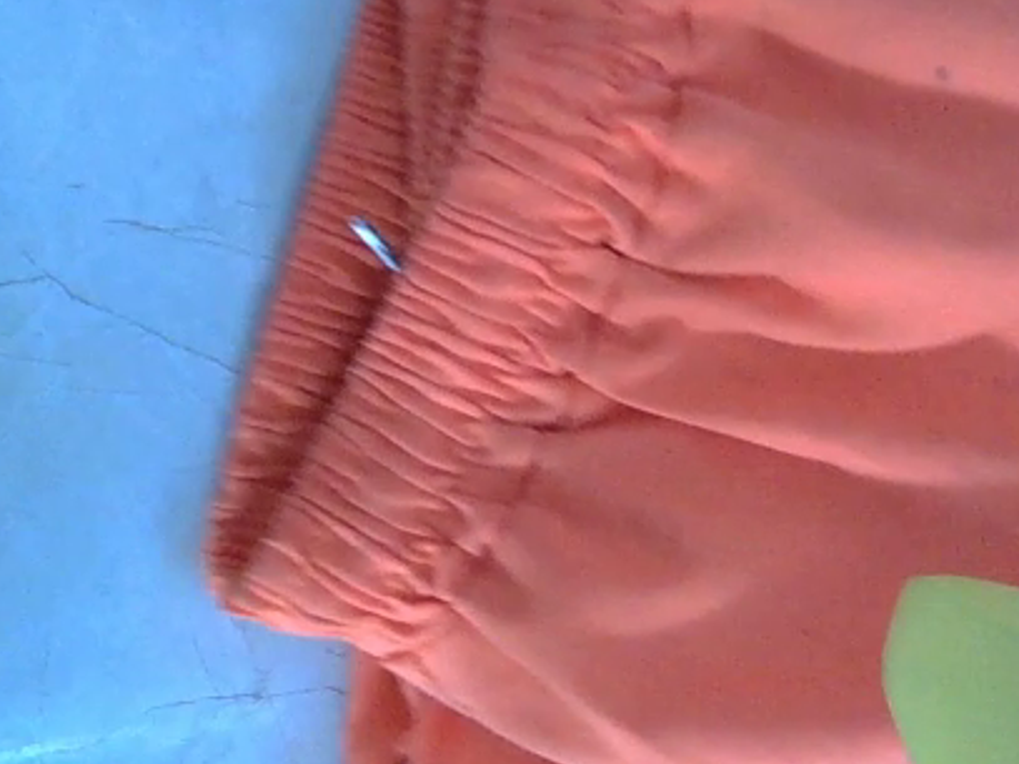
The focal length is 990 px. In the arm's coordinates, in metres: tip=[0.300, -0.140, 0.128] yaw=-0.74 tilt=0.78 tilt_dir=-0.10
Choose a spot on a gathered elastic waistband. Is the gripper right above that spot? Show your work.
Gathered elastic waistband: pixel (426, 331)
Spot straight below the gripper: (16, 444)
Error right in the image: about 0.067 m
Error up in the image: about 0.019 m
Image right, in the arm's axes = (cos(yaw), sin(yaw)) = (cos(-0.74), sin(-0.74)) = (0.738, -0.674)
Image up, in the arm's axes = (-sin(yaw), cos(yaw)) = (0.674, 0.738)
Move = error right * image right + error up * image up = 0.067 * (0.738, -0.674) + 0.019 * (0.674, 0.738) = (0.062, -0.031) m
Goal = tip + move = (0.300, -0.140) + (0.062, -0.031) = (0.362, -0.171) m
Distance to move = sqrt(0.062^2 + (-0.031)^2) = 0.069 m
Lined up (within 0.02 m)? 0.069 >= 0.02, so no
